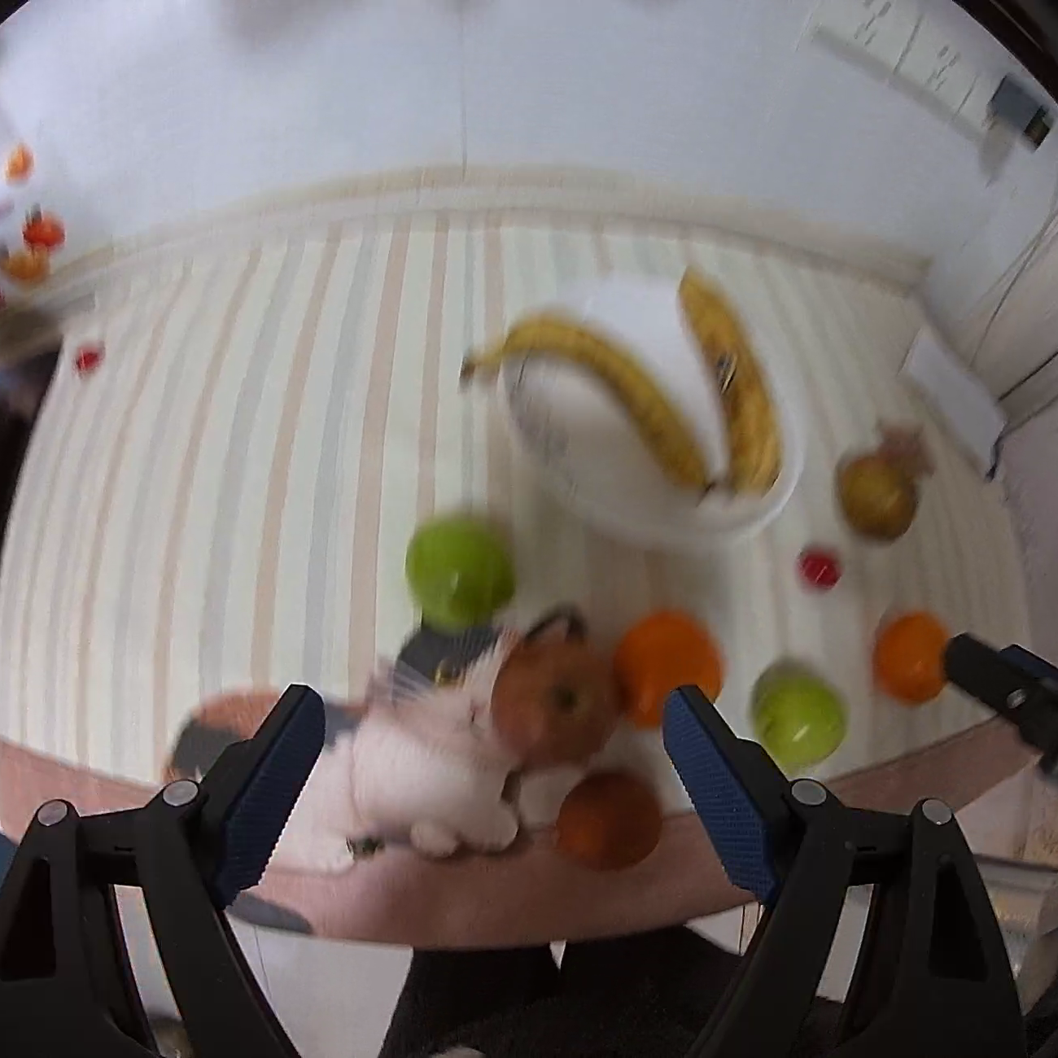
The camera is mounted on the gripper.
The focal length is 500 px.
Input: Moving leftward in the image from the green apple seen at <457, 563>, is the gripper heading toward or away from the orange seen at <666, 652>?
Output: away from
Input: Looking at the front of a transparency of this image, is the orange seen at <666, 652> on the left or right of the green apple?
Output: right
